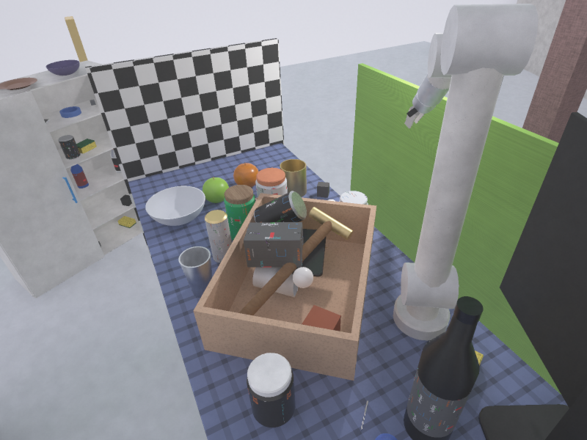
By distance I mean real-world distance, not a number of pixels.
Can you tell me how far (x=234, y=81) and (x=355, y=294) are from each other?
0.837 meters

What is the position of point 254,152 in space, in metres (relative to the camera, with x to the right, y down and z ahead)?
(-0.148, -0.253, 1.460)

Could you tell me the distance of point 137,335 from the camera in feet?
6.192

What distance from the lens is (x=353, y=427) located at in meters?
0.651

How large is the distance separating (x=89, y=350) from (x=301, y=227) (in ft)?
4.969

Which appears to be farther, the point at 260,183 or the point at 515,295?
the point at 260,183

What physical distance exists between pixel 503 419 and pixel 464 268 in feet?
2.406

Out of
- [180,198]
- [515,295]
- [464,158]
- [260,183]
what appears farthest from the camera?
[180,198]

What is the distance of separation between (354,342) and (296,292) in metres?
0.260

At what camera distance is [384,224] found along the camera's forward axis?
1.683 meters

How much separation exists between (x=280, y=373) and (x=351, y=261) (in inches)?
16.36

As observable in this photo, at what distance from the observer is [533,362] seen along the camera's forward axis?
1.172m

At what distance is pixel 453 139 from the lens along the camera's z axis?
563 millimetres

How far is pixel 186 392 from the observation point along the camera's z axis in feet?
5.396

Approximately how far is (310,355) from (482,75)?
1.716 ft

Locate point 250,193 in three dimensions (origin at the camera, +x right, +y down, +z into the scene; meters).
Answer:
(-0.108, -0.067, 0.975)

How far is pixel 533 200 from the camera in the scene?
39.76 inches

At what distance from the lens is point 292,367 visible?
29.23 inches

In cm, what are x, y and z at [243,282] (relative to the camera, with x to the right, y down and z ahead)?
(-11.8, 14.9, 92.2)

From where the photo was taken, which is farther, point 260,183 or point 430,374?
point 260,183

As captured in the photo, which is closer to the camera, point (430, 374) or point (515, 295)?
point (430, 374)

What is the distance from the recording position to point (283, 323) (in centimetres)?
68.1

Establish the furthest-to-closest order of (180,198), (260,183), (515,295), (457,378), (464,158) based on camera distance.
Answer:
(180,198), (260,183), (515,295), (464,158), (457,378)
